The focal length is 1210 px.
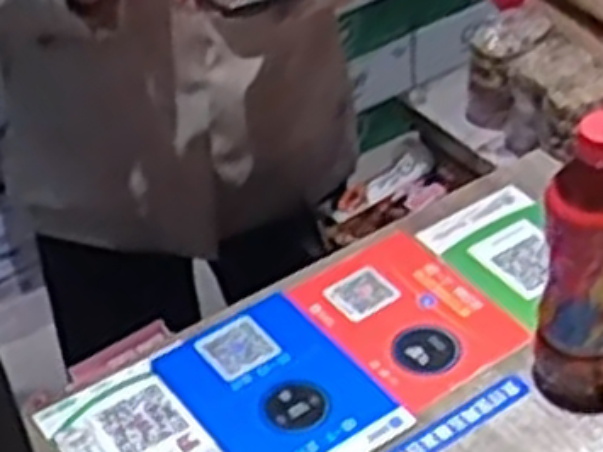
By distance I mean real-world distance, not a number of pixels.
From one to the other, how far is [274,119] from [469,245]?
0.966ft

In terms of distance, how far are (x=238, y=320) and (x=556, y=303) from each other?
0.255 metres

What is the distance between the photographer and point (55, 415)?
88.5 centimetres

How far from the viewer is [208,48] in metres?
1.122

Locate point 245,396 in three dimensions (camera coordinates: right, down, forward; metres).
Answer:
(-0.041, 0.125, 0.881)

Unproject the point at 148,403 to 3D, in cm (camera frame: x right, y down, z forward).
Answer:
(-11.3, 13.1, 88.7)

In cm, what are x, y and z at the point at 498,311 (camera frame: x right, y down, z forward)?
(15.4, 6.7, 93.7)

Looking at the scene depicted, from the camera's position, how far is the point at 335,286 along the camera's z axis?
3.184ft

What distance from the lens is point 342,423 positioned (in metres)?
0.854

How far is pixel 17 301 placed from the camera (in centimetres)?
229.0

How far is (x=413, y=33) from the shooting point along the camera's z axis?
2665mm

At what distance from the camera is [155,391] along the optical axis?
35.16 inches

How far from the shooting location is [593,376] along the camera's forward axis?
84.6 centimetres

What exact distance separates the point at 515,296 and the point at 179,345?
0.875 feet

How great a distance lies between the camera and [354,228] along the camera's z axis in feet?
4.022
